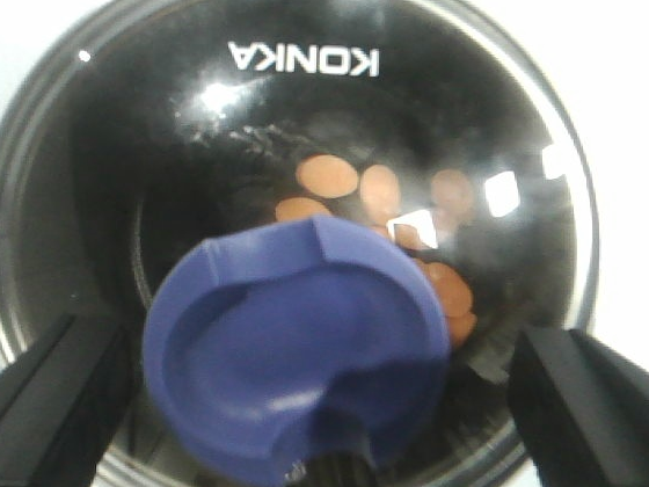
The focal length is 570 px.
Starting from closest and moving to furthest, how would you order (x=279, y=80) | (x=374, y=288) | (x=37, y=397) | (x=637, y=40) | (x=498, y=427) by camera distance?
(x=37, y=397) < (x=374, y=288) < (x=279, y=80) < (x=498, y=427) < (x=637, y=40)

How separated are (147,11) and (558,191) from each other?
0.116m

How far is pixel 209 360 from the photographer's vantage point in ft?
0.382

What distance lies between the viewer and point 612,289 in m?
0.254

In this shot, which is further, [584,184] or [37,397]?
[584,184]

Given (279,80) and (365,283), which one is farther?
(279,80)

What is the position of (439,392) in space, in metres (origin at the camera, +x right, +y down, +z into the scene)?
(0.024, 0.031, 0.120)

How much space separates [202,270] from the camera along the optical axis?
11.0cm

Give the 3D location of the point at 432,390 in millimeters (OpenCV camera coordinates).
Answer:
(22, 30, 118)

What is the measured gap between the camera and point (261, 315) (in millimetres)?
116

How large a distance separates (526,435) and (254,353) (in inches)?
2.11

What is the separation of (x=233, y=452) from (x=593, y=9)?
220mm

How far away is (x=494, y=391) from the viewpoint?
16.4cm

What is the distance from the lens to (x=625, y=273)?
0.253 m

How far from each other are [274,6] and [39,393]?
0.105 metres

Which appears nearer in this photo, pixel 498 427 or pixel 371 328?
pixel 371 328

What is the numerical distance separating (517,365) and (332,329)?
1.42 inches

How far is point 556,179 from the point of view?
0.496 feet

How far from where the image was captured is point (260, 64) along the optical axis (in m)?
0.146

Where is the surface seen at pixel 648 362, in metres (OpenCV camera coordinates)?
(0.146, 0.053, 0.260)

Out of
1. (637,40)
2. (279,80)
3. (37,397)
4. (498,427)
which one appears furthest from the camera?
(637,40)

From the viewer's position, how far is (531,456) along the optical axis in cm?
10.0
